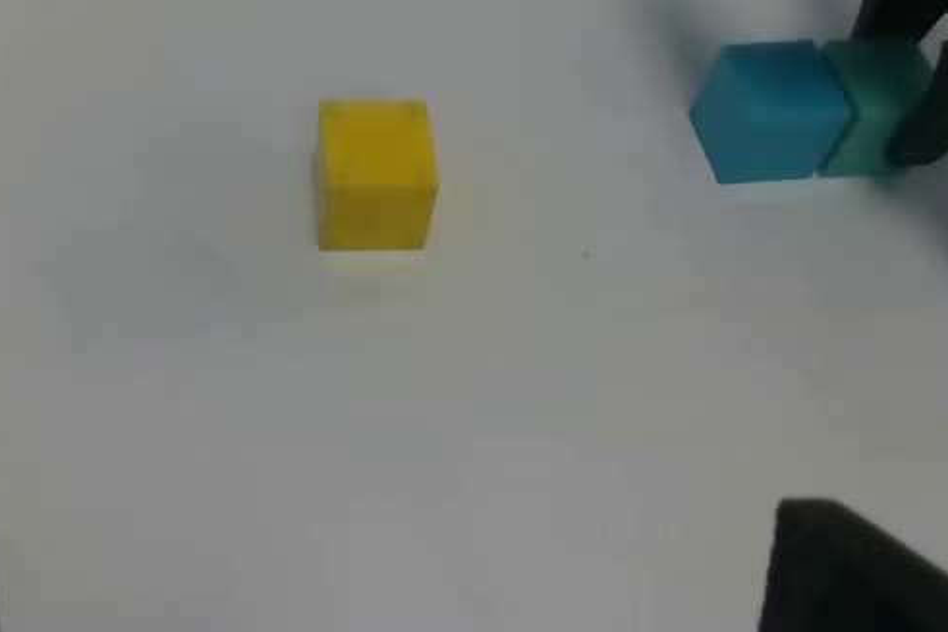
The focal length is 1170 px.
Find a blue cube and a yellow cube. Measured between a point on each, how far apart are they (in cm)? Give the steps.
Blue cube: pixel (771, 111), depth ≈ 44.8 cm
Yellow cube: pixel (377, 176), depth ≈ 41.1 cm
Difference across the image ≈ 15.3 cm
Depth difference = 44.8 - 41.1 = 3.7 cm
Distance = √(difference across the image² + depth difference²) = √(15.3² + 3.7²) = 15.7 cm
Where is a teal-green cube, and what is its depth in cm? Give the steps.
Pixel: (883, 76)
Edge pixels: (873, 175), (879, 41)
Apparent size = √((879 - 873)² + (175 - 41)²) = 134 px
True size ≈ 5.3 cm
Distance = focal length × true size / apparent size = 1170 × 5.3 / 134 = 46.3 cm
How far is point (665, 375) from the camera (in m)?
0.419
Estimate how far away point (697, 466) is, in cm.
39.9
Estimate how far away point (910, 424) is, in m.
0.415
